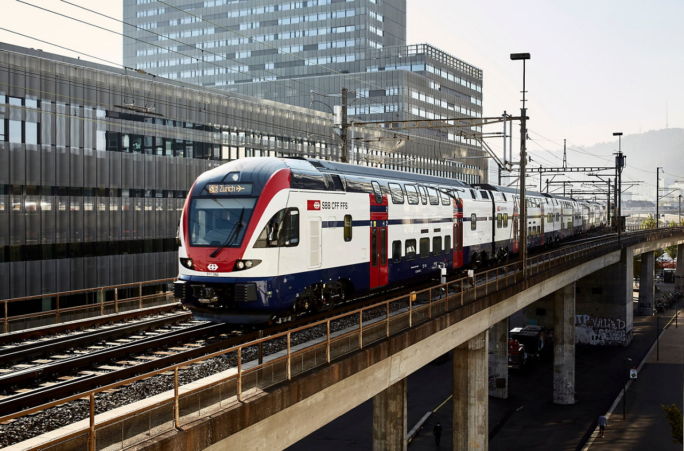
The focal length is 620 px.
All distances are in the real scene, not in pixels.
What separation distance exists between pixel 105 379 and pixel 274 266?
4.58 metres

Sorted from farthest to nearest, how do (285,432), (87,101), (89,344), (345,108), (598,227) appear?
(598,227) → (87,101) → (345,108) → (89,344) → (285,432)

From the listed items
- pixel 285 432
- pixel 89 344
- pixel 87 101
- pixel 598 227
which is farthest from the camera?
pixel 598 227

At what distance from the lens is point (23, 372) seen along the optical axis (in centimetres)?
1120

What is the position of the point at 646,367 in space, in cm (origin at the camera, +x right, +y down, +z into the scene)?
(2310, 1079, 4681)

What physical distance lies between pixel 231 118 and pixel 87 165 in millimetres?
11880

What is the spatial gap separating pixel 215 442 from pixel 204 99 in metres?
31.5

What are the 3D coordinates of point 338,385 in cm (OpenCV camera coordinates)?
(-7, 330, 1274)

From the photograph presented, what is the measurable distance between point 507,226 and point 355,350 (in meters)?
22.4

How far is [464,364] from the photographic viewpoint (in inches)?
938

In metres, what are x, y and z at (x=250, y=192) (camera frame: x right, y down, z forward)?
(-2.12, -0.78, 14.38)

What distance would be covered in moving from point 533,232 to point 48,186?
28.5m

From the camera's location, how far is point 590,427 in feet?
113

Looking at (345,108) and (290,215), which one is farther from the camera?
(345,108)

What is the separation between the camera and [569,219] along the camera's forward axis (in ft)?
178

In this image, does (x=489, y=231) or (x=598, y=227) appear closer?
(x=489, y=231)

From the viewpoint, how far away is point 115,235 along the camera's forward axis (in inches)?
1259

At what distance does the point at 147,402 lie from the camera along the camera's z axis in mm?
9422

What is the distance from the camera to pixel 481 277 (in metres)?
23.9

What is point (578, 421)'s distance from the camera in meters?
35.7

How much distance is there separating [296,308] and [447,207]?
1164 centimetres

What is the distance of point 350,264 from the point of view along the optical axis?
57.6ft

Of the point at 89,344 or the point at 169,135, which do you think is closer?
the point at 89,344
